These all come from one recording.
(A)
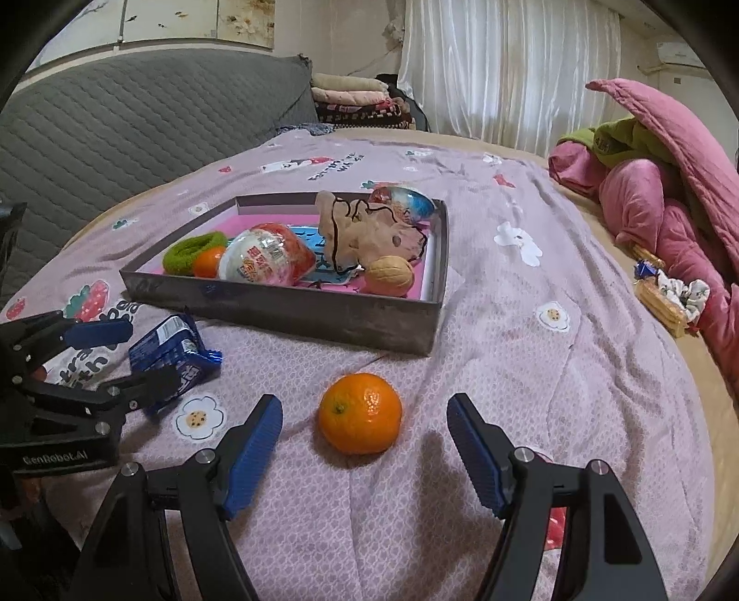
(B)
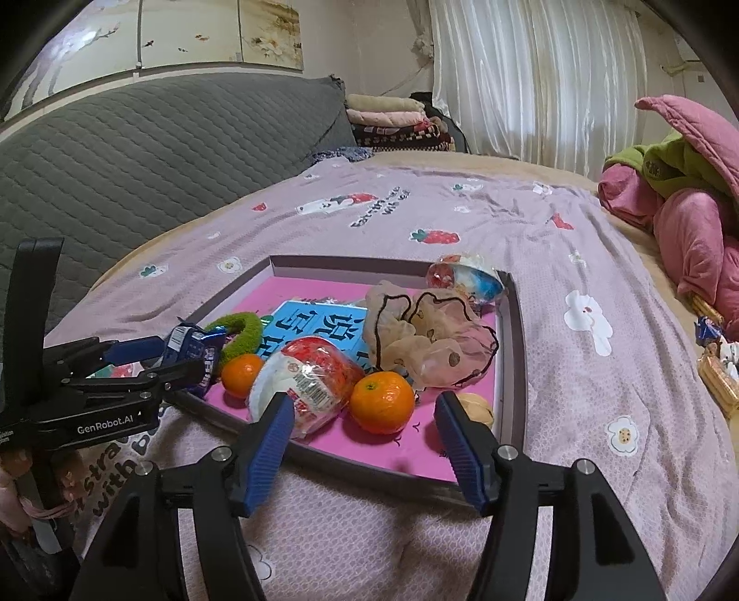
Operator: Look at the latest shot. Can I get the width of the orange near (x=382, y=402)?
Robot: 37 mm
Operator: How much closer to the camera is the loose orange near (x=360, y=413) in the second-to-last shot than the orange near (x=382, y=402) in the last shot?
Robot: 38 mm
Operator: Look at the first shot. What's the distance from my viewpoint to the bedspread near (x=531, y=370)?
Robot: 160 mm
